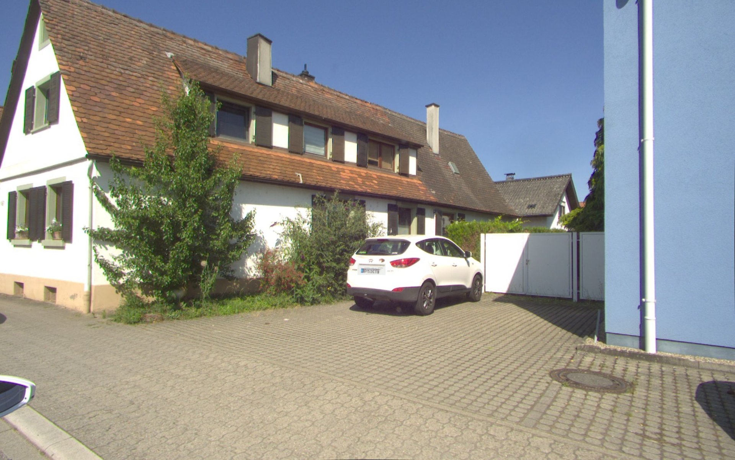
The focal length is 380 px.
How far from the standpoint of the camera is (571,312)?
854 cm

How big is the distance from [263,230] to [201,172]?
251cm

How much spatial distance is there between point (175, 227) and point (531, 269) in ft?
31.3

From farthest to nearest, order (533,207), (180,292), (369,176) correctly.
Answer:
(533,207)
(369,176)
(180,292)

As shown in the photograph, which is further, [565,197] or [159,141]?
[565,197]

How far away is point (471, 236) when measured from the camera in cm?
1220

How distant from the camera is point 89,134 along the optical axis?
7.83m

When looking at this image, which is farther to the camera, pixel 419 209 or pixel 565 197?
pixel 565 197

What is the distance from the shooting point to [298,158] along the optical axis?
11.6 meters

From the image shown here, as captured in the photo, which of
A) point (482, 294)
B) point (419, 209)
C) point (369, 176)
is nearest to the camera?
point (482, 294)

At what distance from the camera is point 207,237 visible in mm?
8219

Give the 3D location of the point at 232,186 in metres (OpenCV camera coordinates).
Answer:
(-2.82, -1.00, 7.80)

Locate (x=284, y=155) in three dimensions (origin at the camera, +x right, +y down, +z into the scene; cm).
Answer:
(-253, -236, 1131)

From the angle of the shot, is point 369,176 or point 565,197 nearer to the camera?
point 369,176

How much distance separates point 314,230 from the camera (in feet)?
35.3

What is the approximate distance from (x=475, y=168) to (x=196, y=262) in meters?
16.1

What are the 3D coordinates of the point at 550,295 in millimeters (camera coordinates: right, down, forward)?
(5287, 1619, 10873)

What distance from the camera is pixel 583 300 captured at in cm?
1069

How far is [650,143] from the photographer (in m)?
4.95

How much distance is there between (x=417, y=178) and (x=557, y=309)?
819 cm

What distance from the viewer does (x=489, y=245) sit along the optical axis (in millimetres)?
12062

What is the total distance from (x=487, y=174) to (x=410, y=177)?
7.58m

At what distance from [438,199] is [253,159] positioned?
770 cm
